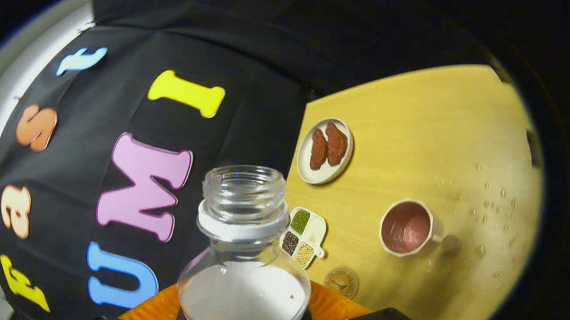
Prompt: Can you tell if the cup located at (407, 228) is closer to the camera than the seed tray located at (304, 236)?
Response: yes

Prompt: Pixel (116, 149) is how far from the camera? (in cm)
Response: around 52.7 cm

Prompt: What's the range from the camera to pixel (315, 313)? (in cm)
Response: around 7.9 cm

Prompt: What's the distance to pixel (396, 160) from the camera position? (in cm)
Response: around 40.3 cm

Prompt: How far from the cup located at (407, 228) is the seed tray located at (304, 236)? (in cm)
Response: around 27.4 cm

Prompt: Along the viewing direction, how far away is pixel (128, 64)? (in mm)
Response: around 588 mm

